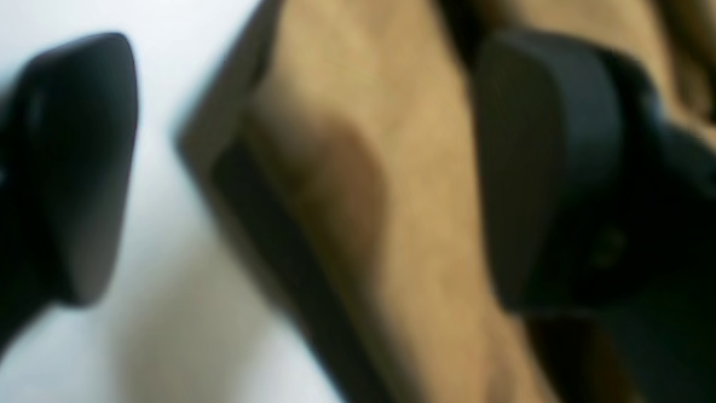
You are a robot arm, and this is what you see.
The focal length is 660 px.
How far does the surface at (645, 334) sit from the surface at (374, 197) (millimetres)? 71 mm
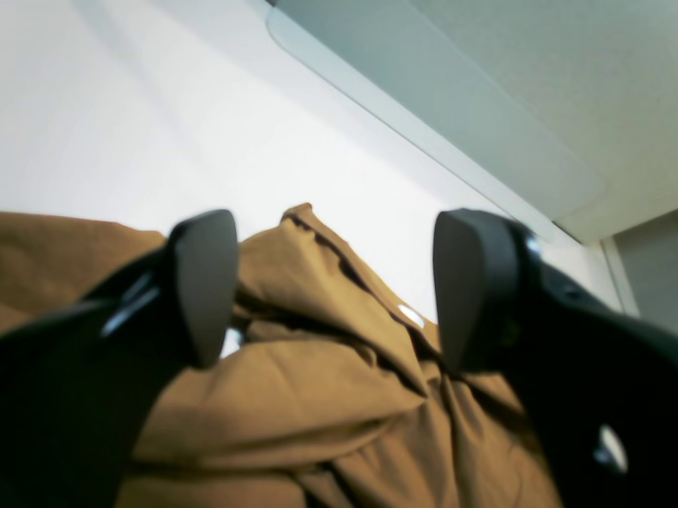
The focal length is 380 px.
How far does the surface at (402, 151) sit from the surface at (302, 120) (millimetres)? 144 mm
